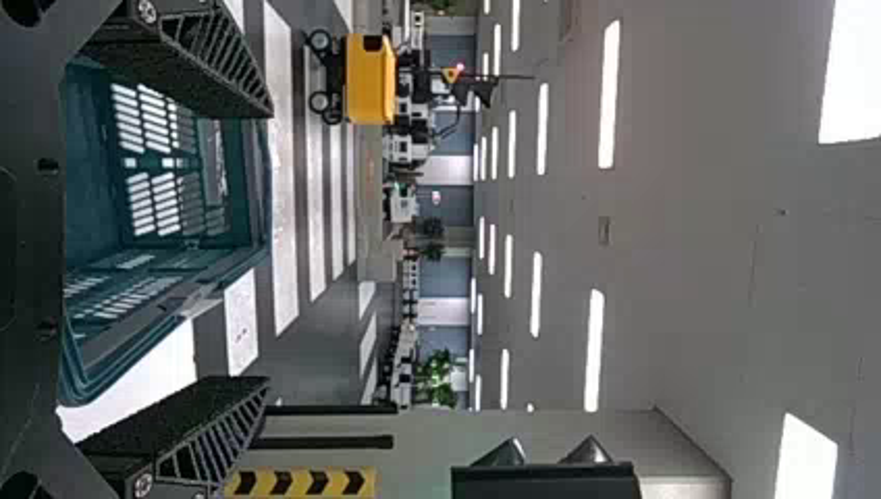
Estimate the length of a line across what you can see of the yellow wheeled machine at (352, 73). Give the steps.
True span ~ 73.4 cm
Endpoints: (352, 34), (352, 121)
Apparent span = 121 - 34 = 87 px
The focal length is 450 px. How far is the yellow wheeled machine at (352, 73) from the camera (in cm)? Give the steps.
Distance from the camera = focal length * true span / apparent span = 450 * 73.4 / 87 = 379.7 cm
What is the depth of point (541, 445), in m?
2.695
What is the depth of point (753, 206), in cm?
224.4
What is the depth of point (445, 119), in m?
12.970
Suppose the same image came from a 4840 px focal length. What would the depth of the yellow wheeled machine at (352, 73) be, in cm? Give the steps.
Distance from the camera = focal length * true span / apparent span = 4840 * 73.4 / 87 = 4083.4 cm
